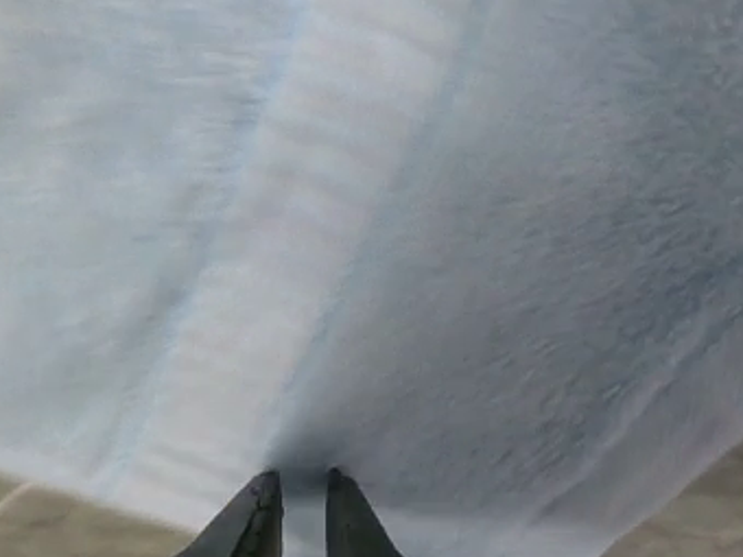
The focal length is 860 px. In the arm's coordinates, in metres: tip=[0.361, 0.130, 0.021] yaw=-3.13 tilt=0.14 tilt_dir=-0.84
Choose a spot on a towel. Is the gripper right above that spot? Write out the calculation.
Towel: at (477, 191)
Going straight down, the gripper lands at: (306, 464)
Error right in the picture ≈ 0.025 m
Error up in the picture ≈ 0.057 m
Picture right, in the arm's axes = (cos(yaw), sin(yaw)) = (cos(-3.13), sin(-3.13)) = (-1.000, -0.012)
Picture up, in the arm's axes = (-sin(yaw), cos(yaw)) = (0.012, -1.000)
Move = error right · picture right + error up · picture up = 0.025 · (-1.000, -0.012) + 0.057 · (0.012, -1.000) = (-0.024, -0.057) m
Goal = tip + move = (0.361, 0.130) + (-0.024, -0.057) = (0.337, 0.073) m
Distance to move = √((-0.024)² + (-0.057)²) = 0.062 m
Lined up (within 0.02 m)? 0.062 ≥ 0.02, so no
